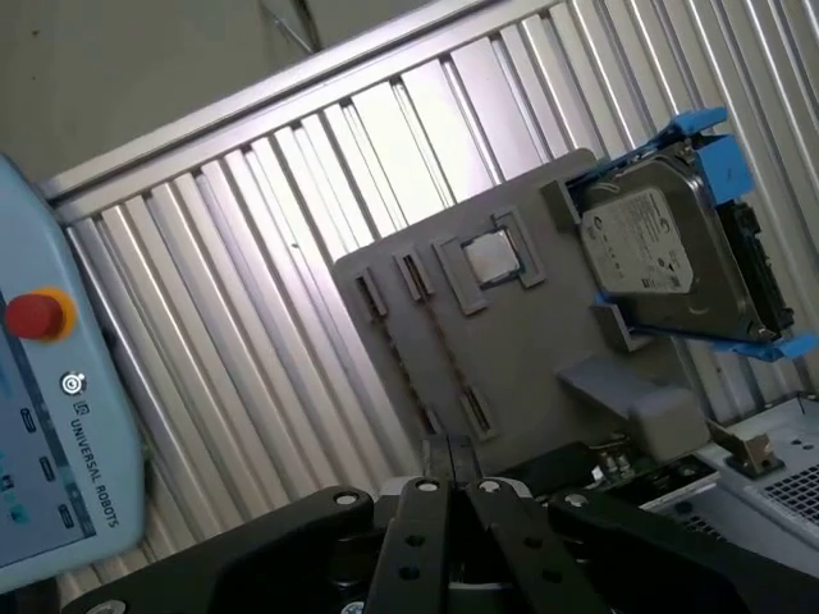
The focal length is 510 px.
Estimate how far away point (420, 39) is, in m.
0.364
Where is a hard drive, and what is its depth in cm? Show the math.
Location: (678, 259)
Opposite edges: (640, 160), (711, 337)
Size in pixels = sqrt((711 - 640)^2 + (337 - 160)^2) = 191 px
True size: about 9.9 cm
Depth = focal length * true size / size in pixels = 510 * 9.9 / 191 = 26.4 cm
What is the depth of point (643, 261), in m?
0.293
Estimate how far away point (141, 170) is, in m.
0.368
